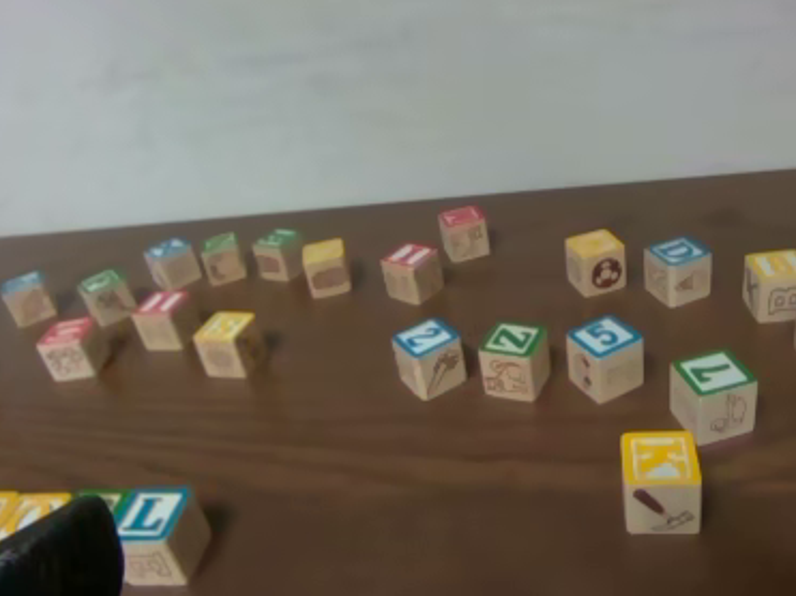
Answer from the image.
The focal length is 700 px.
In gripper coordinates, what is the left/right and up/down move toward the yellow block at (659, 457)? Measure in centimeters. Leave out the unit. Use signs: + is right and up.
(+8.5, -11.0)
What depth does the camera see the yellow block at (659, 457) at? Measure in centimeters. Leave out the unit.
29.0
